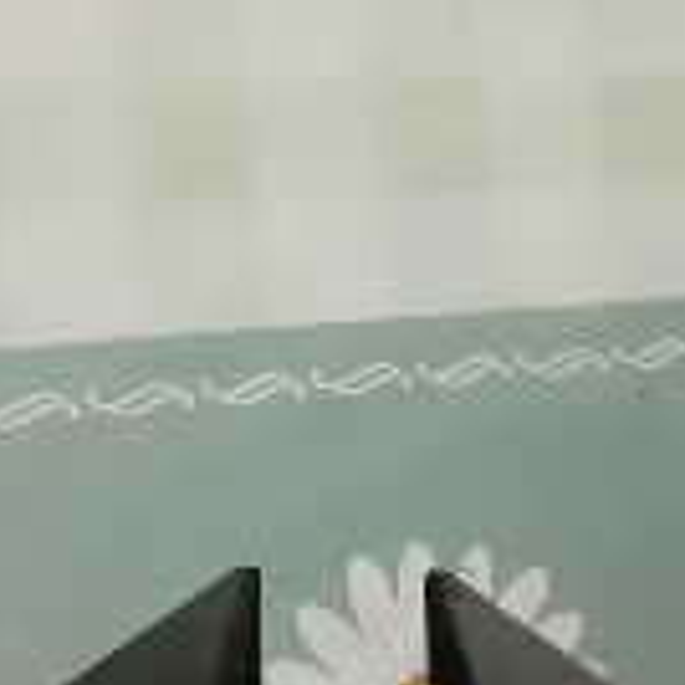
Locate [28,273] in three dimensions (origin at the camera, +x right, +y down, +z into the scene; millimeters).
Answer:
(-93, -20, 368)

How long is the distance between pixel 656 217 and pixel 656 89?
44 mm

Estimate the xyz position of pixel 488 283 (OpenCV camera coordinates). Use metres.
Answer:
(0.048, -0.019, 0.406)

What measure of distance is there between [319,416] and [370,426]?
0.02m

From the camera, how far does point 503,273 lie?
40.8 cm

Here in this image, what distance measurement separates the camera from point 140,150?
38.0 cm

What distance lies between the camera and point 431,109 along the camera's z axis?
0.41m

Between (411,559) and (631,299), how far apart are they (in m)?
0.12

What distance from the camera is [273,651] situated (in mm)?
376

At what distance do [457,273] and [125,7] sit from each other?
0.13m

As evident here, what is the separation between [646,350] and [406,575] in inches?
4.49

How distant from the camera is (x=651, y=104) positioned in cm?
42.7

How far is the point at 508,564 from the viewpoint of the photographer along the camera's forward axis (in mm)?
398

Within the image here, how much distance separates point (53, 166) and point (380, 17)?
0.12 metres

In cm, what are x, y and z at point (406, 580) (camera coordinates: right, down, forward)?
(2.0, 7.6, 38.9)

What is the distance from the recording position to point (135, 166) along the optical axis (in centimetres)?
37.9

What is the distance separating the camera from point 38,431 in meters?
0.36

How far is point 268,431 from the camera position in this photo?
38.2cm

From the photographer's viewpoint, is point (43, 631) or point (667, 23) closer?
point (43, 631)
